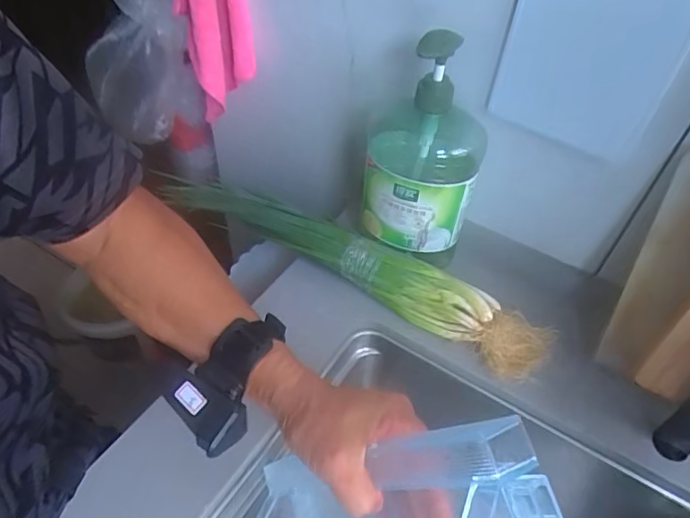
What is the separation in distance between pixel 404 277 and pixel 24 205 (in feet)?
1.206

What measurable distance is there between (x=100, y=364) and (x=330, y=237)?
114.0cm

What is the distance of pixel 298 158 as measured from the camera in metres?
0.827

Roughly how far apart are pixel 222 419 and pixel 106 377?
1243 millimetres

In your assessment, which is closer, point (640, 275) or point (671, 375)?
point (671, 375)

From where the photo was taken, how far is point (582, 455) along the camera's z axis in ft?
1.697

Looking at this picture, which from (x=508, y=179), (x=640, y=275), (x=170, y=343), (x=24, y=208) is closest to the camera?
(x=24, y=208)

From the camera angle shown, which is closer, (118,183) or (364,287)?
(118,183)

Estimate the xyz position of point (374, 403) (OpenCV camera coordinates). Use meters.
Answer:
(0.022, 0.104, 0.371)

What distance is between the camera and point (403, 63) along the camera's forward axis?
61.2 cm

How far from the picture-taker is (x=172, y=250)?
1.333 feet

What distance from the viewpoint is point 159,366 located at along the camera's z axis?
1460 mm

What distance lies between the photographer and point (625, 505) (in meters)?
0.519

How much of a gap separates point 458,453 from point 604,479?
339mm

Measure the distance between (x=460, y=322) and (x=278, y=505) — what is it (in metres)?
0.259

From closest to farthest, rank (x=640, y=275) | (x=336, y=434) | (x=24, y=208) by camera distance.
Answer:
(x=24, y=208) < (x=336, y=434) < (x=640, y=275)

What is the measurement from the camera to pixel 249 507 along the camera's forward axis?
0.487 meters

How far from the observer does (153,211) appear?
422mm

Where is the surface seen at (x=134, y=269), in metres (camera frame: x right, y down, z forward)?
(-0.163, 0.008, 0.402)

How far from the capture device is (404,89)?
0.643 m

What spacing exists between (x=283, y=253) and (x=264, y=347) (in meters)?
0.365

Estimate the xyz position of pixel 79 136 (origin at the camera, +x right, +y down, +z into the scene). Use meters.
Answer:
(-0.162, -0.075, 0.319)

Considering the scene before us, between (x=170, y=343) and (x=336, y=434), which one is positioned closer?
(x=336, y=434)
